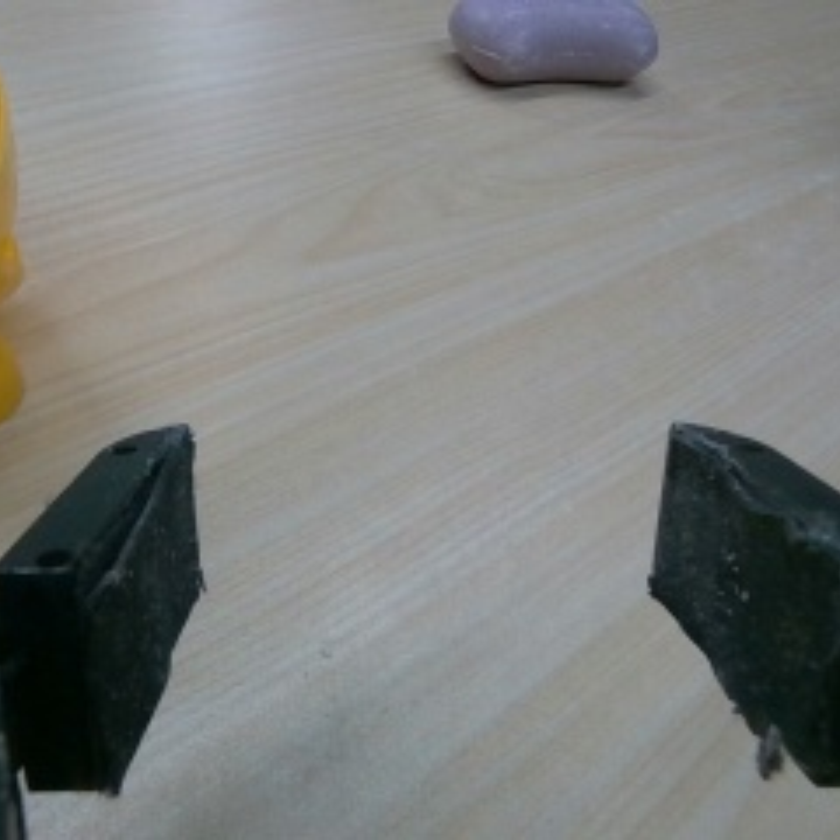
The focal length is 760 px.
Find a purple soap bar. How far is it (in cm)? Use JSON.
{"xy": [523, 40], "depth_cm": 32.1}
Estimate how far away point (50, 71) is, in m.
0.294
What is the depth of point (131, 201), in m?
0.241
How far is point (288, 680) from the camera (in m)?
0.142
